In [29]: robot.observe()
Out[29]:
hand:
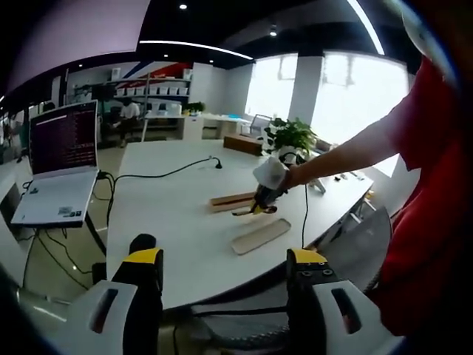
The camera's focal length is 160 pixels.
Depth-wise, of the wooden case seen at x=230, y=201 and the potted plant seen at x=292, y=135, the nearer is the wooden case.
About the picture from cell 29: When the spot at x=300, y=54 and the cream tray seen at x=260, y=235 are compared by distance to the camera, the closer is the cream tray seen at x=260, y=235.
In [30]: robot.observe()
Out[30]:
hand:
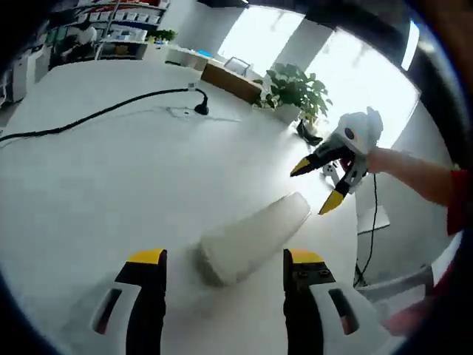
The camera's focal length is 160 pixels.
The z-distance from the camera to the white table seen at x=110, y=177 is 5.9 inches.
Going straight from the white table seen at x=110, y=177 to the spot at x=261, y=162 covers 11.9 inches.
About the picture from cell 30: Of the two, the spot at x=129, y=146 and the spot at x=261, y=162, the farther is the spot at x=261, y=162.
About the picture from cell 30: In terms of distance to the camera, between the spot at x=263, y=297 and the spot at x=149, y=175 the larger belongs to the spot at x=149, y=175.
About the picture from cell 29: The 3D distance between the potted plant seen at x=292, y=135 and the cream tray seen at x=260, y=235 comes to 36.1 inches.
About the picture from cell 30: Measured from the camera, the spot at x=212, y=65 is 23.9 inches away.
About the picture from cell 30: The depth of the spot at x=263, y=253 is 6.6 inches.
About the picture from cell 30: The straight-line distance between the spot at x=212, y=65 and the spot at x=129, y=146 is 25.6 inches.
